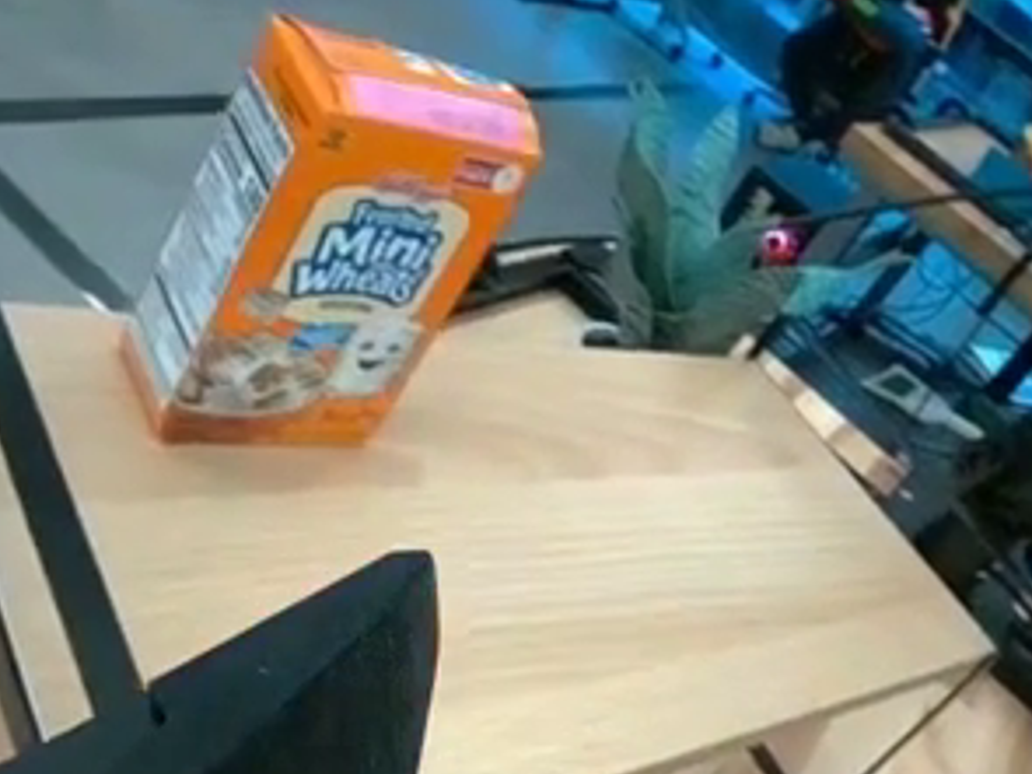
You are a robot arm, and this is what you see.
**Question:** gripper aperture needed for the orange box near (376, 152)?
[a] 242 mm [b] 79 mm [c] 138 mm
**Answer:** b

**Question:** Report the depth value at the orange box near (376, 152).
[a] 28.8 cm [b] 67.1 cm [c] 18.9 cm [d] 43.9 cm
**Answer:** a

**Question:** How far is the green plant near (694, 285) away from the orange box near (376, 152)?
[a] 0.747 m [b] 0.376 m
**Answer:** b

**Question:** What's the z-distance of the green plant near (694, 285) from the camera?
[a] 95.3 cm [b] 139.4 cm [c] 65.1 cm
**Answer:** c

